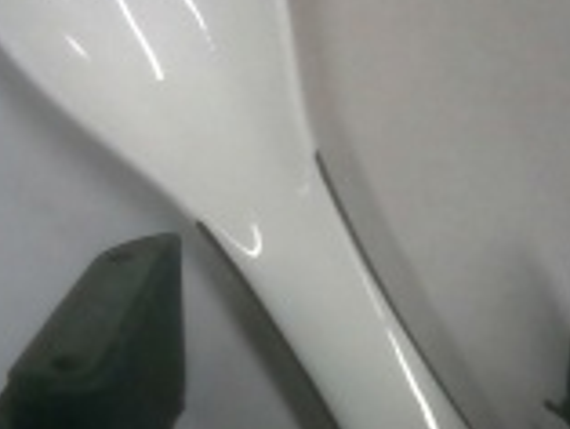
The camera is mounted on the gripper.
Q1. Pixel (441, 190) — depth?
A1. About 5 in.

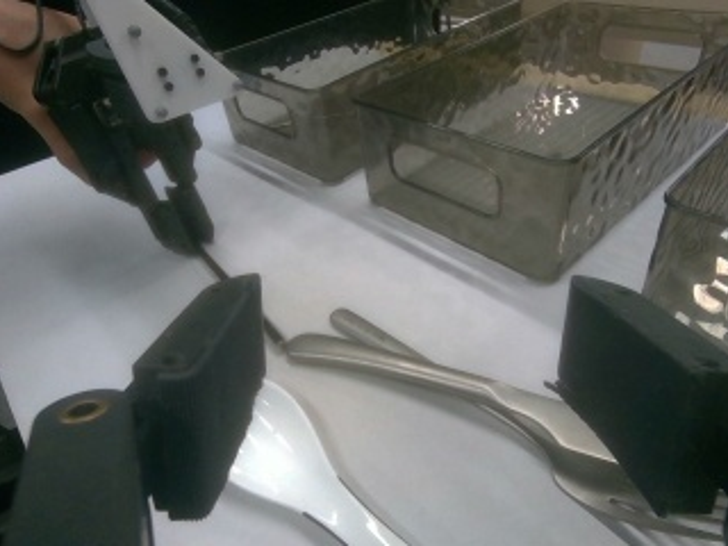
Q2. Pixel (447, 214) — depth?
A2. About 12 in.

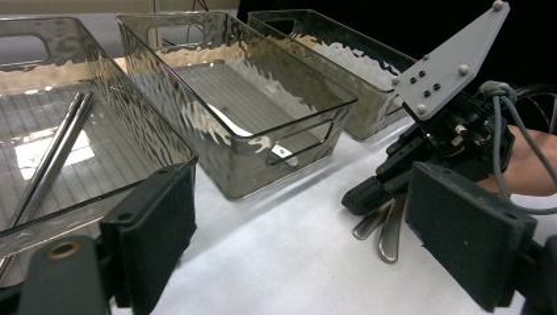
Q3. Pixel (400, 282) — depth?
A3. About 9 in.

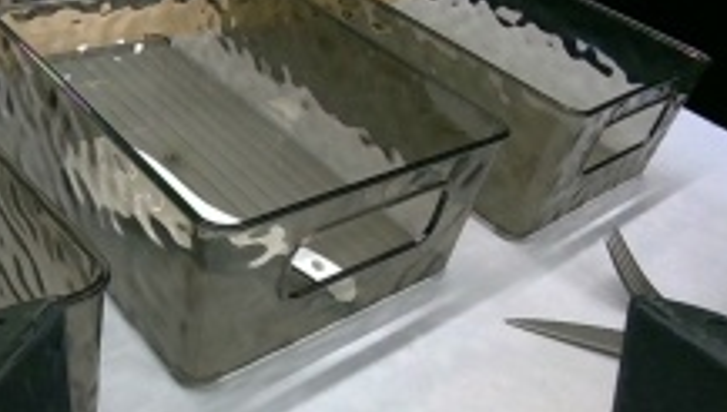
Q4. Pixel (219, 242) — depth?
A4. About 9 in.

